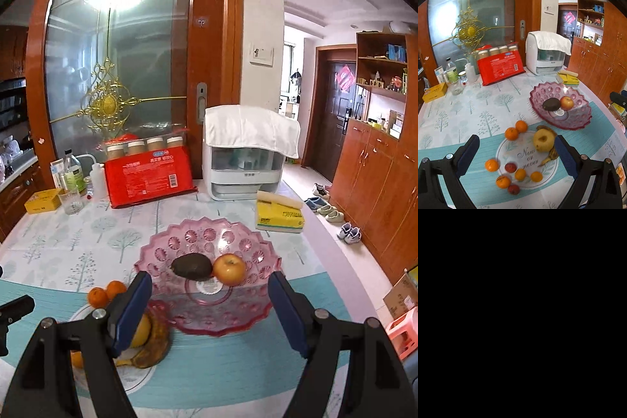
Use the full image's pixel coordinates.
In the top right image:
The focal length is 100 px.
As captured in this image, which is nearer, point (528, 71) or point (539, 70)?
point (539, 70)

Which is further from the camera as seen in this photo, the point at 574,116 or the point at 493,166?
the point at 574,116

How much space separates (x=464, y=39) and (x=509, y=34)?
31.9cm

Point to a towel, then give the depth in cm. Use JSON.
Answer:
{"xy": [551, 42], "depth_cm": 49.0}

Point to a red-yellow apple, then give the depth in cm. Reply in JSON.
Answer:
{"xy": [566, 103], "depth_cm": 39.3}

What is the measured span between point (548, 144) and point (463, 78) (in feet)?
2.037

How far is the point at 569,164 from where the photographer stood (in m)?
0.070

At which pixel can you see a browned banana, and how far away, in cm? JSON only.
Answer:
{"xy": [552, 156], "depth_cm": 26.4}

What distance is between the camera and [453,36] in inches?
16.22

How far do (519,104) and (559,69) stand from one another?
459 mm

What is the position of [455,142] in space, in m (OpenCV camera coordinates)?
(-0.247, 0.142, 0.287)

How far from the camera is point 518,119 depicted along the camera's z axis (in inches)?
15.26

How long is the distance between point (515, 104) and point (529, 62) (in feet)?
1.135

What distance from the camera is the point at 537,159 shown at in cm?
27.8

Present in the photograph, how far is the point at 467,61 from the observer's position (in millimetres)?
487

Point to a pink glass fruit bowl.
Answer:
(577, 122)

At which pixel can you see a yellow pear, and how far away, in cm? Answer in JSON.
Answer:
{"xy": [543, 141], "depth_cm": 27.0}

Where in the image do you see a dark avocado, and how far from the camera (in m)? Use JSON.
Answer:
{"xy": [551, 104], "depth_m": 0.389}

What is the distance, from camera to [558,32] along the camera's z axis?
2.466 m

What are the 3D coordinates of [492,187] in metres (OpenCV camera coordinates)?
(-0.081, 0.240, 0.200)

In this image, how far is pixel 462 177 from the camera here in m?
0.203

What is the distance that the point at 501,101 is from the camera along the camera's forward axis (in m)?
0.456
